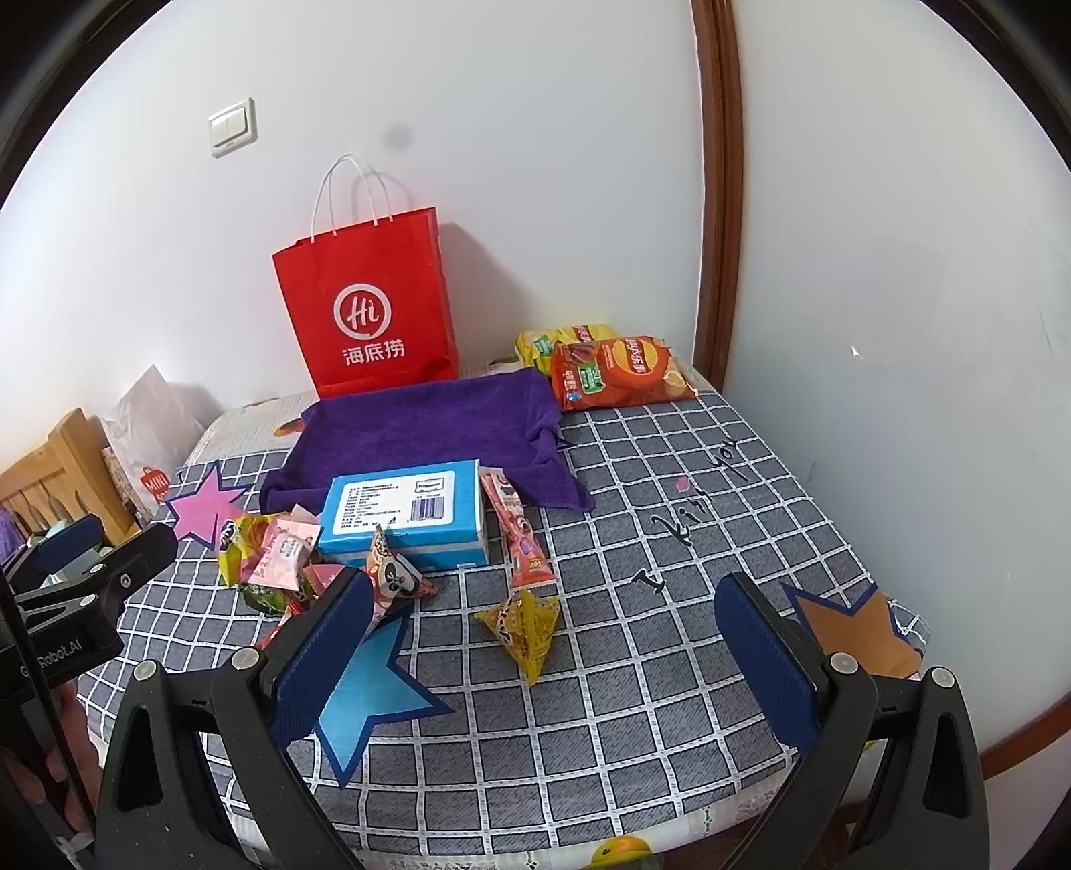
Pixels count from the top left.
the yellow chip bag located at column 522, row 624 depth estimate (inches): 10.5
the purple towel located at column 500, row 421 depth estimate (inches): 21.0
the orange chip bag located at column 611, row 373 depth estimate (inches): 21.2
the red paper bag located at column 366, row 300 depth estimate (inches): 19.3
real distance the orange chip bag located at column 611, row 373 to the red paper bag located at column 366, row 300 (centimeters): 34.7
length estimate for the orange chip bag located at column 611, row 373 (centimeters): 17.7
